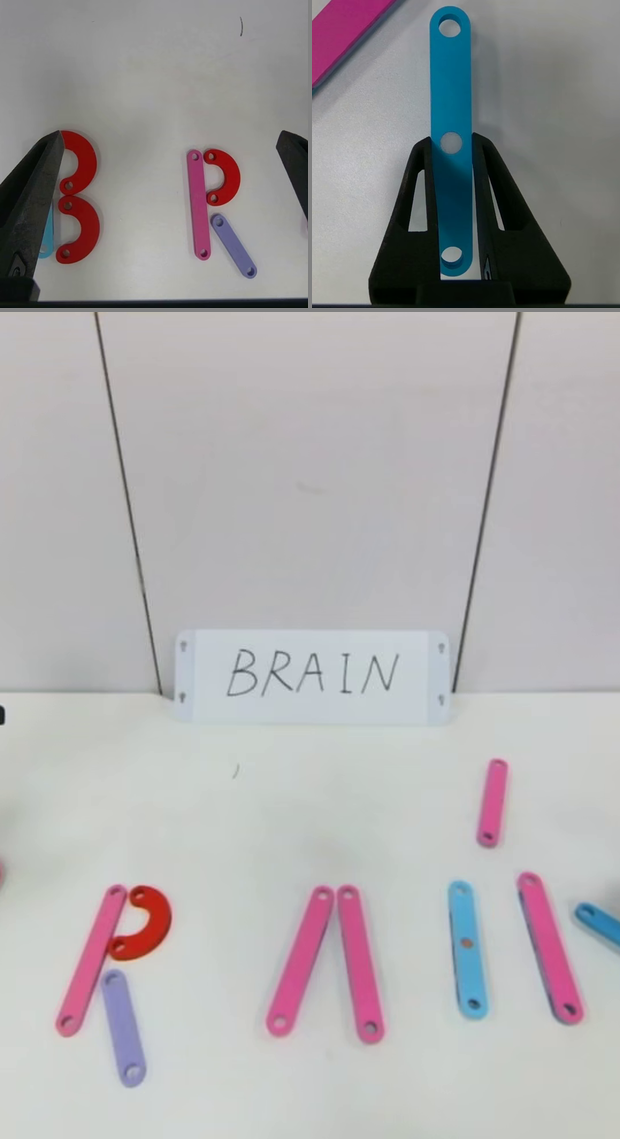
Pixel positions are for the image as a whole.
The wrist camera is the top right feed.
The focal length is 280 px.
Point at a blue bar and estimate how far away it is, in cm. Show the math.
Location: (450, 85)
Opposite edges: (432, 141), (471, 141)
Apparent size = 471 - 432 = 39 px
Actual size ~ 1.8 cm
Distance = focal length * actual size / apparent size = 280 * 1.8 / 39 = 12.9 cm
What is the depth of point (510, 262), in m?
0.075
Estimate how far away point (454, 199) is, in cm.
13.0
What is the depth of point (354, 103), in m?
0.144
